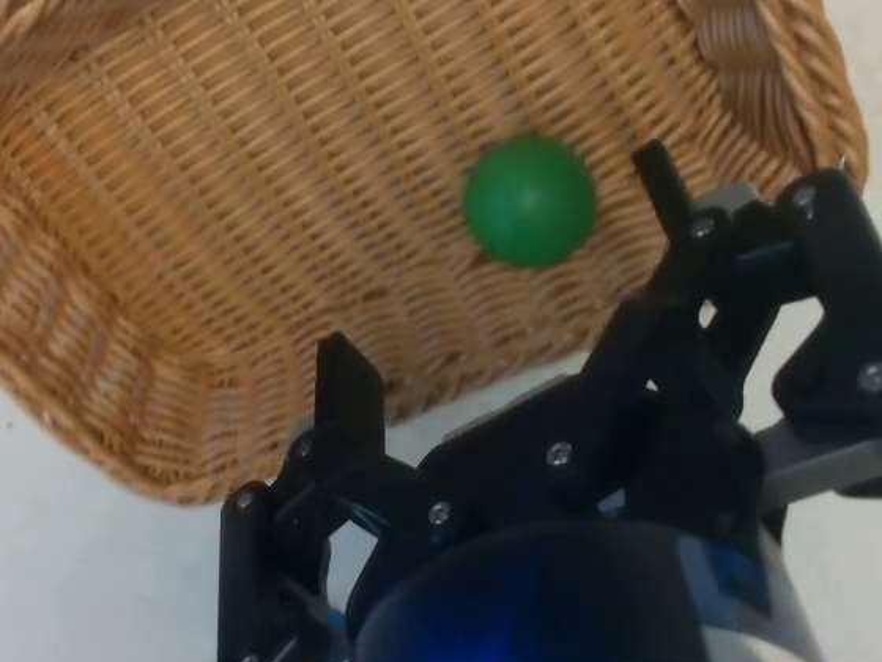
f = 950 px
More than 2 centimetres wide: is that true of the green ball? Return a boolean. -> True
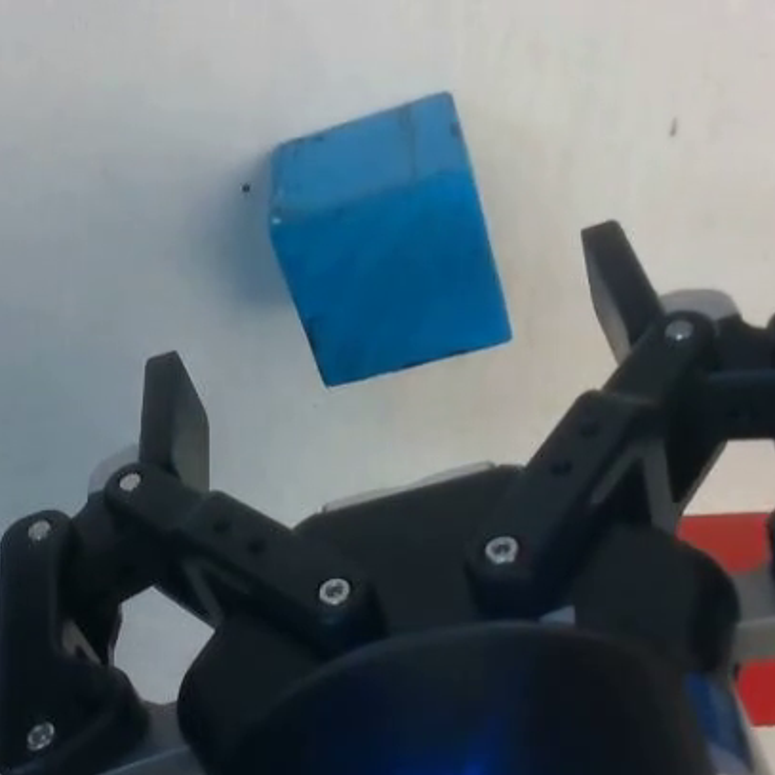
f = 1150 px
More than 7 centimetres wide: is that true of the blue cube? Return a boolean. -> False
